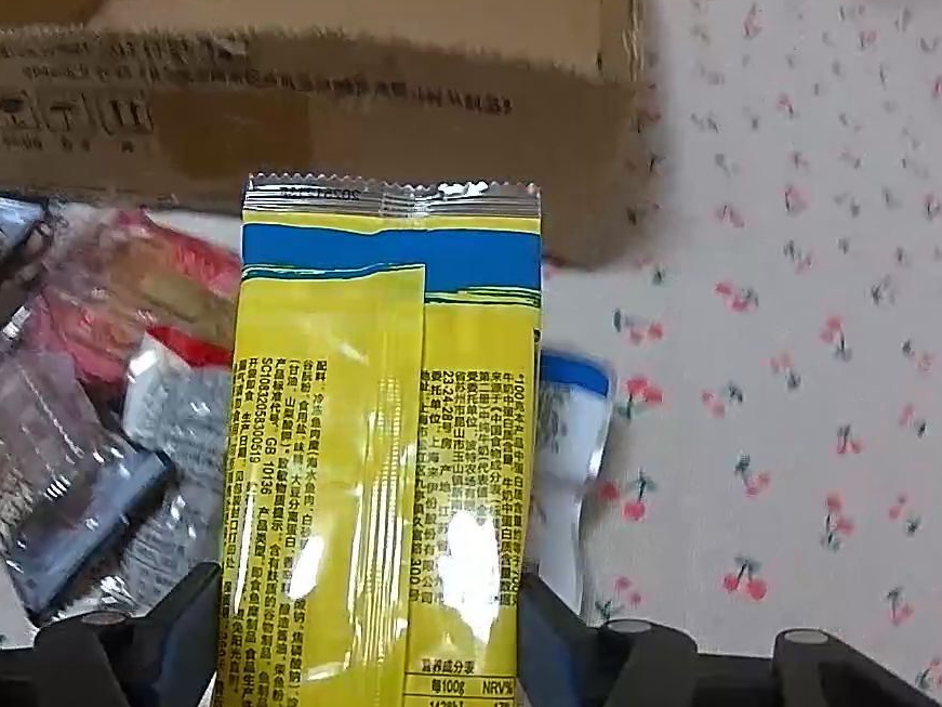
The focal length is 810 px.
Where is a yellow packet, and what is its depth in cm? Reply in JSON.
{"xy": [386, 481], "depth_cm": 14.0}
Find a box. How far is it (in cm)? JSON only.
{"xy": [289, 91], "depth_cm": 23.4}
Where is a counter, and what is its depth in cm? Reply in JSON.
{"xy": [881, 264], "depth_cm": 28.0}
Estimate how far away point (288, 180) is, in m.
0.161
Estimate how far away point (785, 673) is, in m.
0.079
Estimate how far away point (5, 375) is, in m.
0.221
